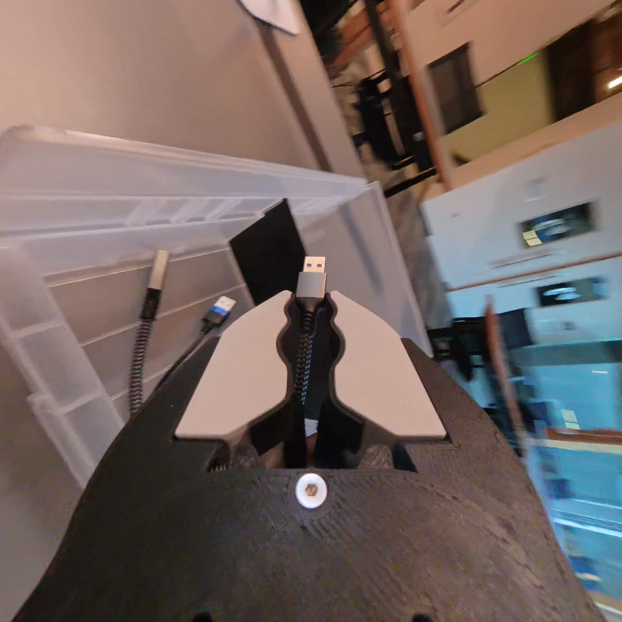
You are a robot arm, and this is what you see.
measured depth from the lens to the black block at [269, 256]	8.3 in
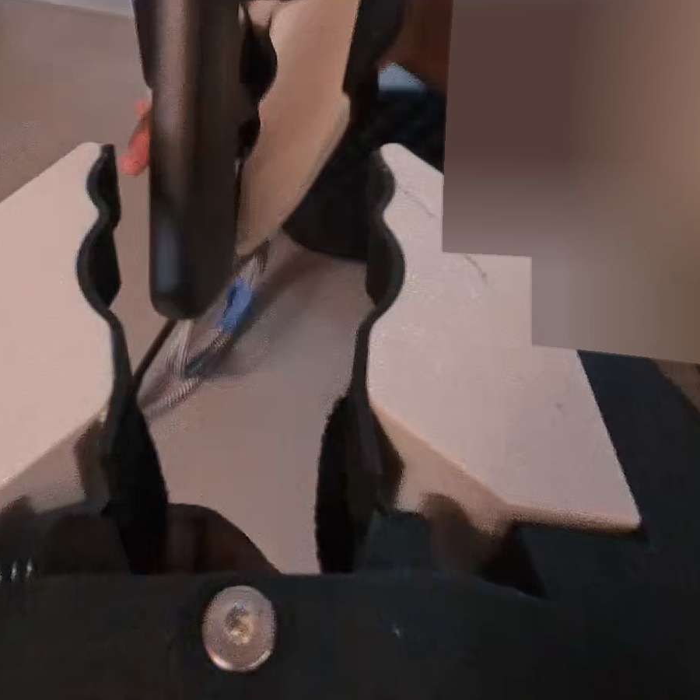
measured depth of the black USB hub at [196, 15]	4.3 in
